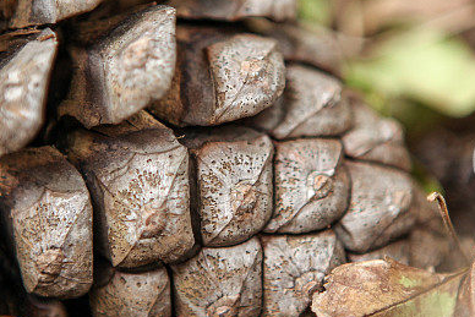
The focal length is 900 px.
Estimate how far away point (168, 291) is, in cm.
13.6
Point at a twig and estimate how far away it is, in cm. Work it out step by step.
Pixel: (448, 222)
Edges: (433, 192), (468, 262)
Apparent size = √((468 − 433)² + (262 − 192)²) = 78 px
Actual size ≈ 1.2 cm
Distance = focal length × actual size ÷ apparent size = 900 × 1.2 ÷ 78 = 13.8 cm
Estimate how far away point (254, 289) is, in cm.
13.7
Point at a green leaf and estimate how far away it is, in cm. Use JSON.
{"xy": [433, 72], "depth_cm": 19.8}
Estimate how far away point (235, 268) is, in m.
0.137
